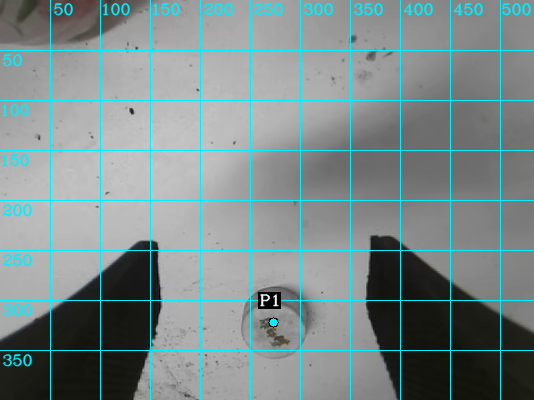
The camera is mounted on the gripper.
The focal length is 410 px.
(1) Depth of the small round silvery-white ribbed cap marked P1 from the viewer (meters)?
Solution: 0.178 m
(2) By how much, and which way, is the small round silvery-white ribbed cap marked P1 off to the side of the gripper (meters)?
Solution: Right 0.004 m
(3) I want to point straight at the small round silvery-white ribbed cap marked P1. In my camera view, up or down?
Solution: Down
